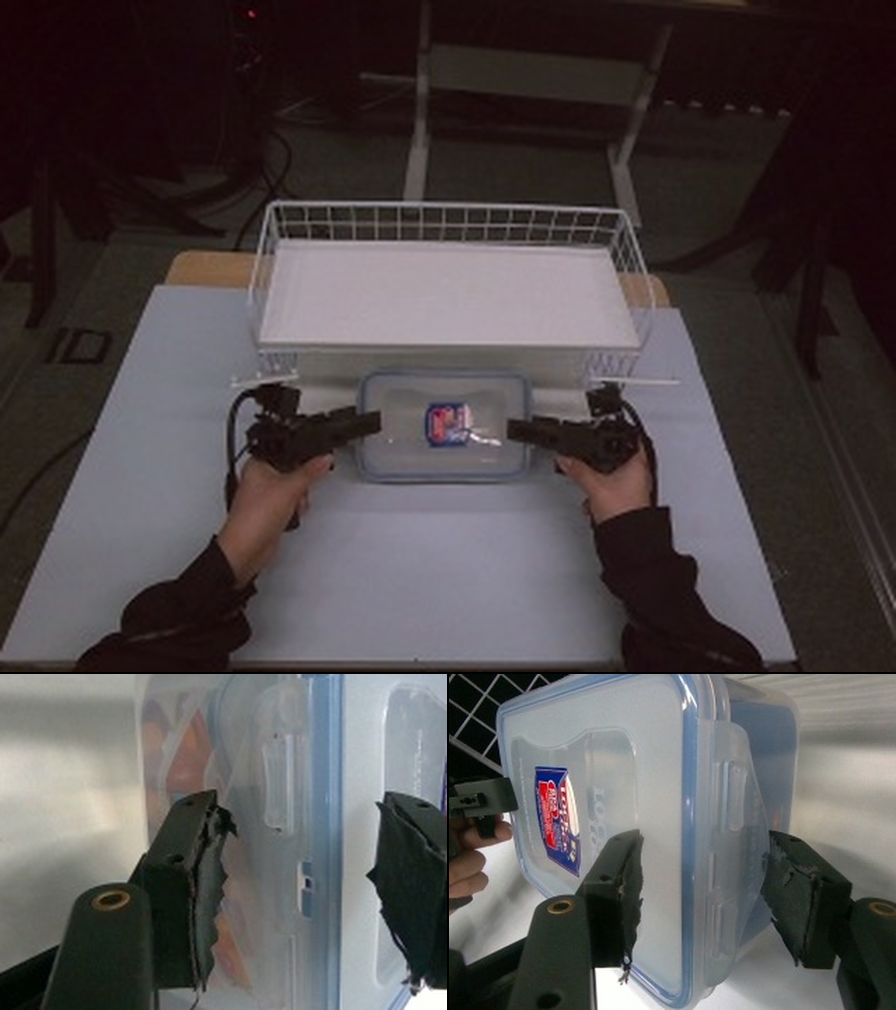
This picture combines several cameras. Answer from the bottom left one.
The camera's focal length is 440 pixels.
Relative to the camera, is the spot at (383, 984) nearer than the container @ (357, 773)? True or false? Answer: false
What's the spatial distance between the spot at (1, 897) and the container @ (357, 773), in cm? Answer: 9.9 centimeters
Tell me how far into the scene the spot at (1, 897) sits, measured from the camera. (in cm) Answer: 12.5 centimeters
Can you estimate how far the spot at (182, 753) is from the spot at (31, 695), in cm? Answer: 7.9 centimeters
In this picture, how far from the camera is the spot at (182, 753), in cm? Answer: 12.4 centimeters
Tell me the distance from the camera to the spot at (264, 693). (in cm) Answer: 9.1 centimeters
